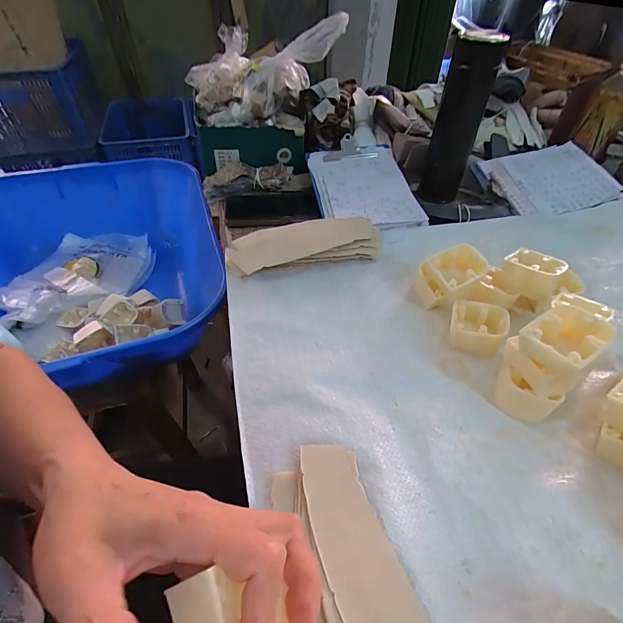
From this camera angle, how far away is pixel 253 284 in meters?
0.451

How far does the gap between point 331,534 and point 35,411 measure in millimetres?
212

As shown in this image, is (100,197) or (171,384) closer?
(100,197)

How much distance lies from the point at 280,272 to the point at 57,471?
327 mm

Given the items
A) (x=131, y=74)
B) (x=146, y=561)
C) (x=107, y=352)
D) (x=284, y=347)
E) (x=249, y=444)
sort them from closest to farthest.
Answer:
(x=146, y=561)
(x=249, y=444)
(x=284, y=347)
(x=107, y=352)
(x=131, y=74)

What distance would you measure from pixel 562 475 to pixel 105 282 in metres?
0.832

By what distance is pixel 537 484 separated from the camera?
0.961ft

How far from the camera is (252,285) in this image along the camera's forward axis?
0.450 meters

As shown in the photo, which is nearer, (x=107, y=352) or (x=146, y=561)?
(x=146, y=561)

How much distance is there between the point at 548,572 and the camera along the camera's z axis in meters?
0.254

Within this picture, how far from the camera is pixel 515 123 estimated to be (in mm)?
706

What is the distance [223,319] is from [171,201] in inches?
20.14

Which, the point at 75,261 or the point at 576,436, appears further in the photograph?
the point at 75,261

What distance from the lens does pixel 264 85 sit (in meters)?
0.592

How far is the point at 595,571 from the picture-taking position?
10.09 inches

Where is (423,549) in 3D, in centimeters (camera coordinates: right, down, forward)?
(8.0, 17.1, 25.9)

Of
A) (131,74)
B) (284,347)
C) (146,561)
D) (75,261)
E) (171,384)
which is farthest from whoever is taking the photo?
(131,74)

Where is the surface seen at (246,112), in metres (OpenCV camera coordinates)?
(-0.107, -0.326, 0.590)

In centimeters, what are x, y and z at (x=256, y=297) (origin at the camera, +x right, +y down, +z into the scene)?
(-6.6, -1.6, 43.6)

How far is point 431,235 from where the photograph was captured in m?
0.519

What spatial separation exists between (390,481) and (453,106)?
0.543m

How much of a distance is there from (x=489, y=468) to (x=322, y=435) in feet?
0.466

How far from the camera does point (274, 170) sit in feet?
1.933
